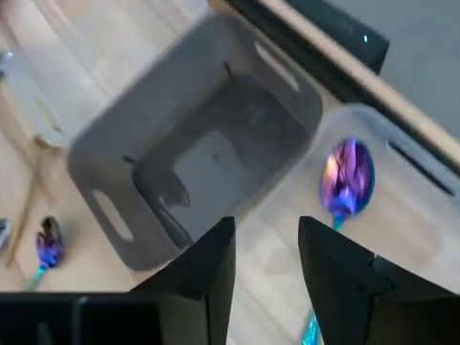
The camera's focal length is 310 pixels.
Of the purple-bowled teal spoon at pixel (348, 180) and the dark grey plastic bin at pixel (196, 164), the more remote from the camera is the dark grey plastic bin.
